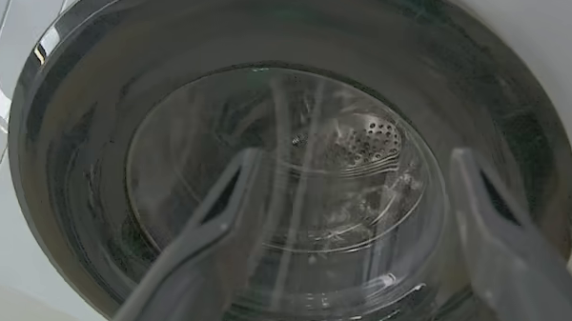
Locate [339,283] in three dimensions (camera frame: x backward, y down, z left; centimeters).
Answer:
(-52.3, 13.5, -5.9)

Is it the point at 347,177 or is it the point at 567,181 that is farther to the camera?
the point at 347,177

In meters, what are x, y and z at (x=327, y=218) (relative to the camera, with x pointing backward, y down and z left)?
(-0.502, 0.061, -0.044)

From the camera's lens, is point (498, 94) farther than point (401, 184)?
No

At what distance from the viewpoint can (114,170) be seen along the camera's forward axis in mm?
440

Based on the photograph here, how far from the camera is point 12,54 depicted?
1.369ft

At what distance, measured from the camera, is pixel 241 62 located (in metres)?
0.349

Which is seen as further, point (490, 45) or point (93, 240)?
point (93, 240)

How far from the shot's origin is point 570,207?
12.81 inches

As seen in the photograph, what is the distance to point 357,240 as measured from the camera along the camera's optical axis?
1.662ft

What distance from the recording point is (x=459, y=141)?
1.098ft

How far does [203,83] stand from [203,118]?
4.5 cm

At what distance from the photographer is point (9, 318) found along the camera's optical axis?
1.098m

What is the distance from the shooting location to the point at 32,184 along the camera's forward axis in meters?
0.442

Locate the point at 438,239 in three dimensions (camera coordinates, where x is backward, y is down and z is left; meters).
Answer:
(-0.431, 0.074, -0.141)

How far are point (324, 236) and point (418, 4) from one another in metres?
0.302

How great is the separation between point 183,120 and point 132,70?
7.5 cm

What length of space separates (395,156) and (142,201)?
243 millimetres

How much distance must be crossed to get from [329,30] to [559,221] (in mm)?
223

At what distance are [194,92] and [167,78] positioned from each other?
1.42 inches

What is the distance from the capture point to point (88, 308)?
0.573 metres
